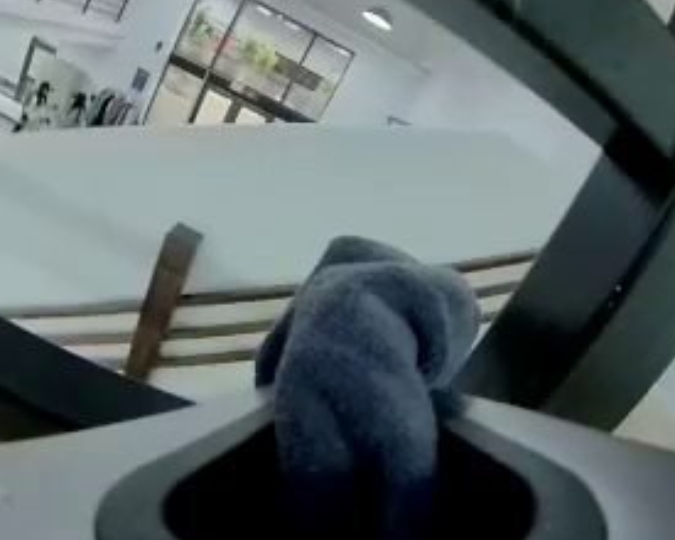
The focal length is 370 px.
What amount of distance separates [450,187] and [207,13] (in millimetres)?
7196

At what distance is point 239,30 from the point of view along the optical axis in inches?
249.69

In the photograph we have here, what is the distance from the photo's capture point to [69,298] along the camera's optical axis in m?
1.723

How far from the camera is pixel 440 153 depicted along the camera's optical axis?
60.43 inches

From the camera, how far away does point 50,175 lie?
146.4 centimetres

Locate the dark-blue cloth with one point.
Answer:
[362,339]

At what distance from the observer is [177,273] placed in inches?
62.33

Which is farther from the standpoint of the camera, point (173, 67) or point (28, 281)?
point (173, 67)

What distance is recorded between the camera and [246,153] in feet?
4.870

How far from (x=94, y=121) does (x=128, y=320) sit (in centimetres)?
676.4

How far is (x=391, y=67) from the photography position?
674.1 centimetres

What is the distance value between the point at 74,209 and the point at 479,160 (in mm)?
1894

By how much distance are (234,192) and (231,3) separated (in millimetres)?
6847

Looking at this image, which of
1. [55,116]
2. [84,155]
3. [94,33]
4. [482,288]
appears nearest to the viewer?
[84,155]

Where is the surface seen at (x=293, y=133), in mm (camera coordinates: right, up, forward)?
(-189, 559, 1464)

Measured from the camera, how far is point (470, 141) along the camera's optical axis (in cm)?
152.4

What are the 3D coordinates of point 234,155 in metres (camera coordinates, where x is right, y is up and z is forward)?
(-0.439, 0.470, 1.485)

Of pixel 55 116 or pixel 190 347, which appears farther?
pixel 55 116
